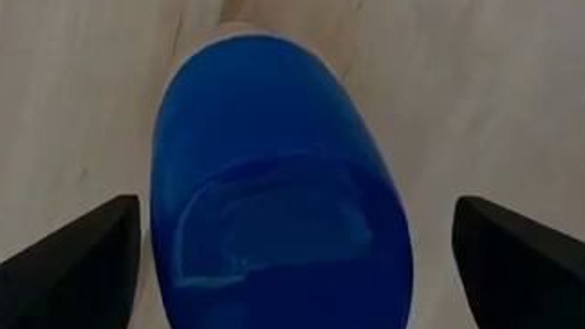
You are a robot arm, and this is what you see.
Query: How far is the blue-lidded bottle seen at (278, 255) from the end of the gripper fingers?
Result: about 2.7 centimetres
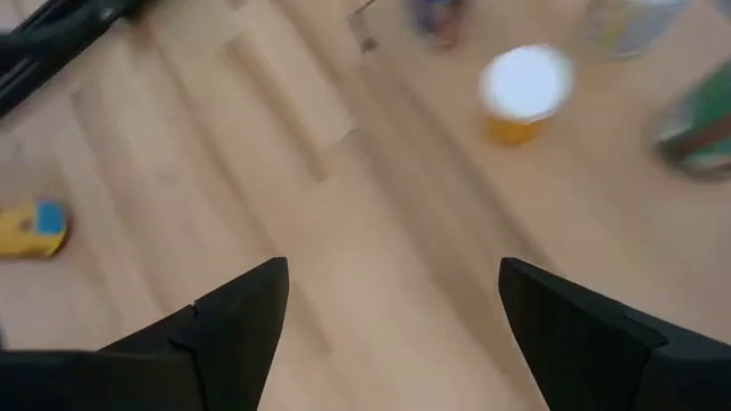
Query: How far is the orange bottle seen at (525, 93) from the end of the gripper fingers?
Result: about 16.3 centimetres
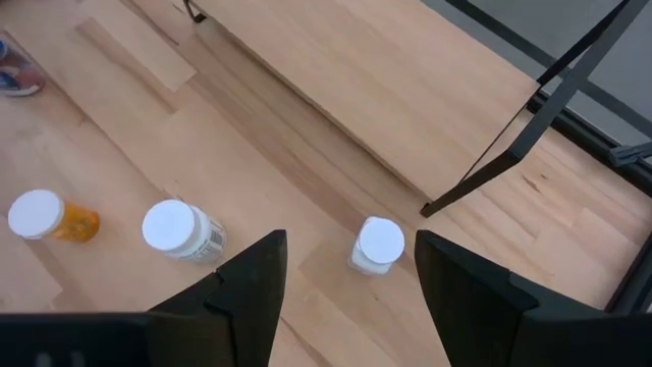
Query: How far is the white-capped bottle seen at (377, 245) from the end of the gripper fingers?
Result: about 18.0 centimetres
